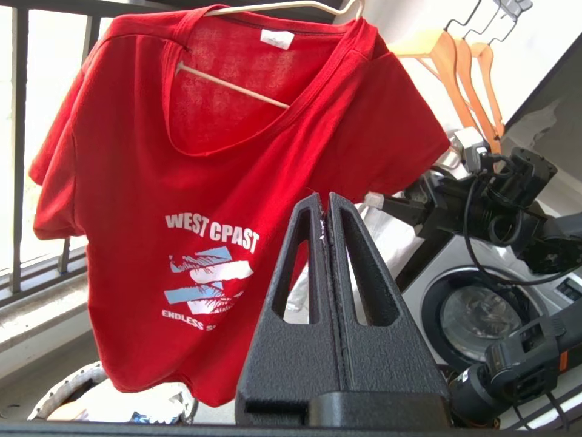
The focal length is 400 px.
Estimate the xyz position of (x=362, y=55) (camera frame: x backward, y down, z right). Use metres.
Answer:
(-0.388, -0.160, 0.070)

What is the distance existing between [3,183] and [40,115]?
17.5 cm

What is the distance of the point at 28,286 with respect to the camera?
1.05 metres

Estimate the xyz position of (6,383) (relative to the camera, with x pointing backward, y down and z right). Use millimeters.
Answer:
(-1116, 475, -821)

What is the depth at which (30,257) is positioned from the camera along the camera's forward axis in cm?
108.7

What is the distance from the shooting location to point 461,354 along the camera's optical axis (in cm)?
148.1

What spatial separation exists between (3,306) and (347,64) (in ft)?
3.57

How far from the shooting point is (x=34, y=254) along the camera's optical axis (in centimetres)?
109.0

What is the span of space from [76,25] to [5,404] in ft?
3.40

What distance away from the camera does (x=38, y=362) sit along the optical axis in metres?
1.18

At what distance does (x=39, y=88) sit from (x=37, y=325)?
629 millimetres

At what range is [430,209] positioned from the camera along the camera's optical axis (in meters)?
0.49

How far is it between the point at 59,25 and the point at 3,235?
0.52 meters

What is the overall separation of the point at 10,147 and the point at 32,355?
65.7 centimetres

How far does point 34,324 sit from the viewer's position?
1.04m

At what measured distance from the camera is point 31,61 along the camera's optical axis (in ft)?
2.41

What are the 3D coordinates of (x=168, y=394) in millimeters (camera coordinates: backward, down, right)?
(-956, 430, -299)

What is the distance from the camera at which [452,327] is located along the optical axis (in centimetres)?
152.4
